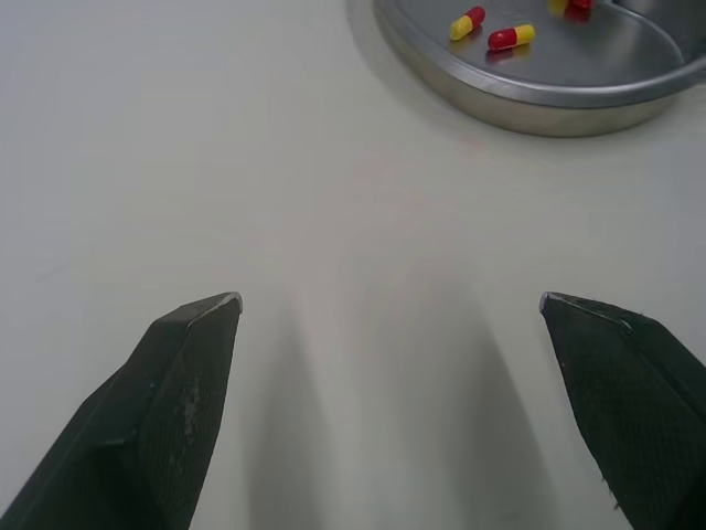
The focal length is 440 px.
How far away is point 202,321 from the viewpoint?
0.08 m

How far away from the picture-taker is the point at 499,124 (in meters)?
0.16

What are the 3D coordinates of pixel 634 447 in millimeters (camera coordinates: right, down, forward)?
(44, 29, 69)

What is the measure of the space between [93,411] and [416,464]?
7.9 centimetres

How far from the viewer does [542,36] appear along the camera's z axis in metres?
0.18

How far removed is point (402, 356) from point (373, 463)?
0.03 meters

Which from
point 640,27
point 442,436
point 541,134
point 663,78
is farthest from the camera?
point 640,27

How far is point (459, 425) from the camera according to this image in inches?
4.48

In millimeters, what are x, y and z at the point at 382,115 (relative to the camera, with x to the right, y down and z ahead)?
(10, -59, 169)

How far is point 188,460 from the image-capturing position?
0.228ft

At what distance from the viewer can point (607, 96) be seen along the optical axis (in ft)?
0.45

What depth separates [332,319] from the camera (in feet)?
0.43

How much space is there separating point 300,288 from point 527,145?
0.317ft

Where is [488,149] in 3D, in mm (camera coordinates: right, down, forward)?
(48, -43, 157)

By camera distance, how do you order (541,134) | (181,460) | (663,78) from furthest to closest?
(541,134)
(663,78)
(181,460)

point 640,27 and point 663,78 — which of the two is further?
point 640,27

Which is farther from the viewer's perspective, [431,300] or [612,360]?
[431,300]

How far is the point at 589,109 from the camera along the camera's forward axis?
0.14 m

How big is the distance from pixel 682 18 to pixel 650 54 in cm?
1.4

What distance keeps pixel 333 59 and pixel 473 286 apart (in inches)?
4.76

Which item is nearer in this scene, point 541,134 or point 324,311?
point 324,311

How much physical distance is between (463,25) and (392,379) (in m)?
0.15

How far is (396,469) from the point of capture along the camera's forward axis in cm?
11.0
